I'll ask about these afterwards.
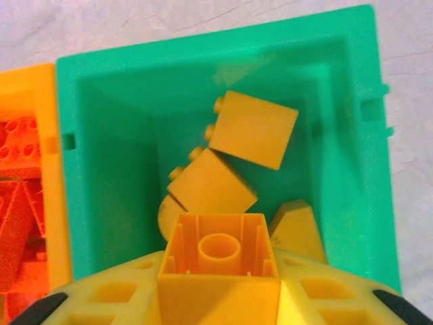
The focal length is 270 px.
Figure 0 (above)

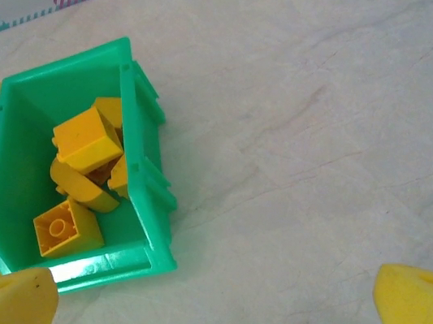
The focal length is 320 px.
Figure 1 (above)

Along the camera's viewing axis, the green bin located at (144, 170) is 204 mm out.
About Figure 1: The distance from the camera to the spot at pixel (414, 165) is 239 mm.
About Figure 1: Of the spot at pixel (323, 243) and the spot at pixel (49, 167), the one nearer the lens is the spot at pixel (323, 243).
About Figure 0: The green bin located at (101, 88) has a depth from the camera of 115 mm.
